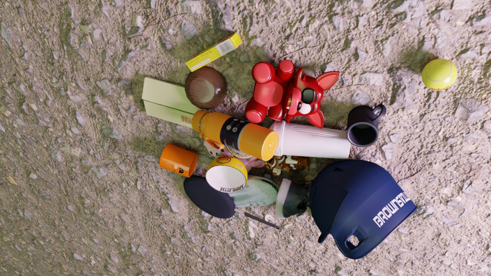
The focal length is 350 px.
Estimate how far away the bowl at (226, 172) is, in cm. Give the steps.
Opposite edges: (205, 174), (247, 174)
True size ≈ 11.9 cm
Apparent size = 247 − 205 = 42 px
Distance = focal length × true size ÷ apparent size = 350 × 11.9 ÷ 42 = 99.2 cm
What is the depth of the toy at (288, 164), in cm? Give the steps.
Opposite edges: (267, 168), (309, 157)
True size ≈ 12.2 cm
Apparent size = √((309 − 267)² + (168 − 157)²) = 43 px
Distance = focal length × true size ÷ apparent size = 350 × 12.2 ÷ 43 = 99.3 cm
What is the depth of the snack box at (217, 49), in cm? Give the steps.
Opposite edges: (188, 67), (240, 37)
True size ≈ 14.7 cm
Apparent size = √((240 − 188)² + (67 − 37)²) = 60 px
Distance = focal length × true size ÷ apparent size = 350 × 14.7 ÷ 60 = 85.8 cm
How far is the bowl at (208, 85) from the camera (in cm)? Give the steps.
Opposite edges: (205, 66), (205, 109)
True size ≈ 11.4 cm
Apparent size = 109 − 66 = 43 px
Distance = focal length × true size ÷ apparent size = 350 × 11.4 ÷ 43 = 92.8 cm
